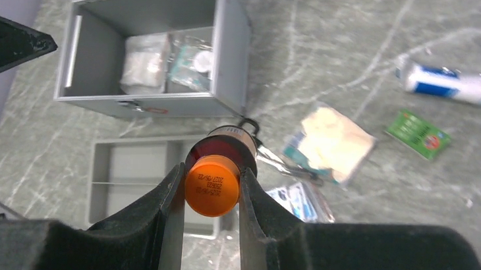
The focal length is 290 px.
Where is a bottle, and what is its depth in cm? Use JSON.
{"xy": [211, 164], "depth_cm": 13.8}
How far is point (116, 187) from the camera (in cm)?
49.3
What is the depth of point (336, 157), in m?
0.363
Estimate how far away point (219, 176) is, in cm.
13.8
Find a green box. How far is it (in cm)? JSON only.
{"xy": [424, 137], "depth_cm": 32.6}
